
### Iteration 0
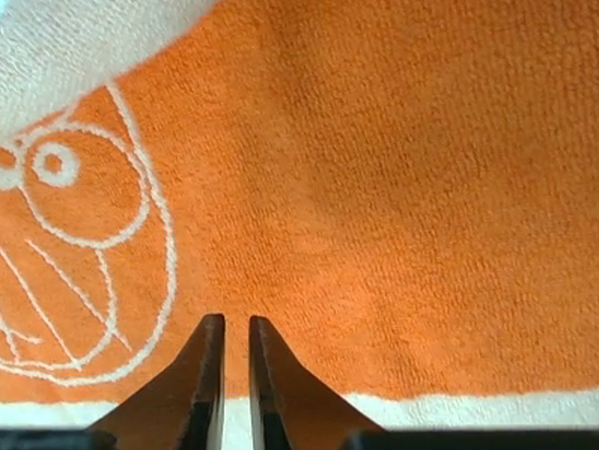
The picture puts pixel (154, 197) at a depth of 19 centimeters.
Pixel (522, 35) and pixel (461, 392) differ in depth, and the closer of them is pixel (522, 35).
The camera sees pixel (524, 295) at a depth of 17 centimeters.

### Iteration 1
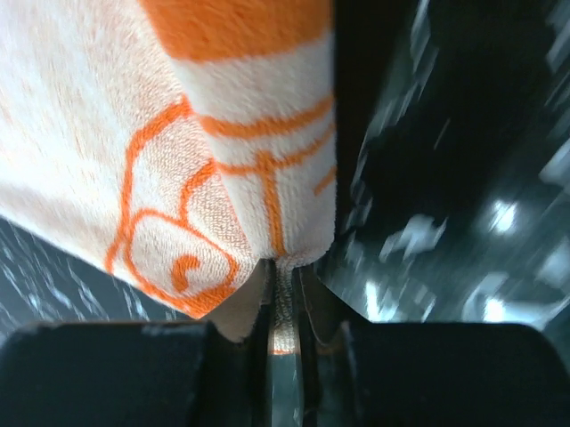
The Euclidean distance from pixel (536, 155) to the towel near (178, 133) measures 12 centimeters.
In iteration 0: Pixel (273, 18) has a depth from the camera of 15 centimeters.

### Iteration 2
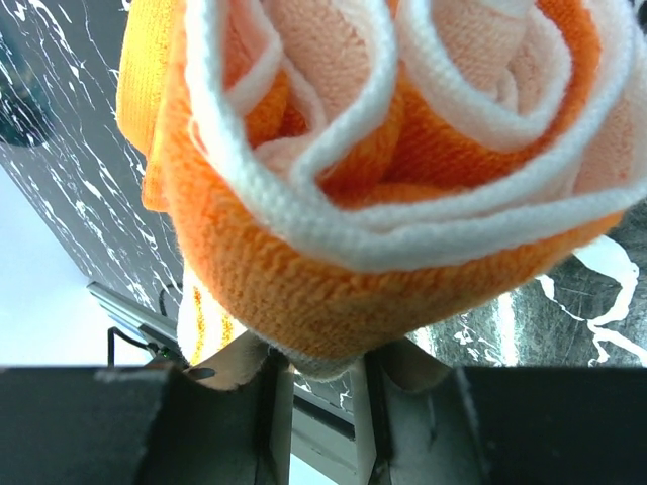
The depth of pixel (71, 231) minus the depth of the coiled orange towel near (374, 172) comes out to 46 centimeters.
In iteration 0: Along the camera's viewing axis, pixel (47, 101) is 14 centimeters out.
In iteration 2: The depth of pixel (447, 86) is 7 centimeters.
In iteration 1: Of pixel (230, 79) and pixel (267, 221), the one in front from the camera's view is pixel (230, 79).
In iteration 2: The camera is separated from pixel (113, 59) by 21 centimeters.
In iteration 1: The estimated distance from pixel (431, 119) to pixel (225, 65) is 6 centimeters.
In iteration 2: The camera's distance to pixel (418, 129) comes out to 7 centimeters.
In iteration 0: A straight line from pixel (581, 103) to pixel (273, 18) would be 7 centimeters long.
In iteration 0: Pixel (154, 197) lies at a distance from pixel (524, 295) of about 12 centimeters.
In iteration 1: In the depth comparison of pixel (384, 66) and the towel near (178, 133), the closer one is pixel (384, 66).
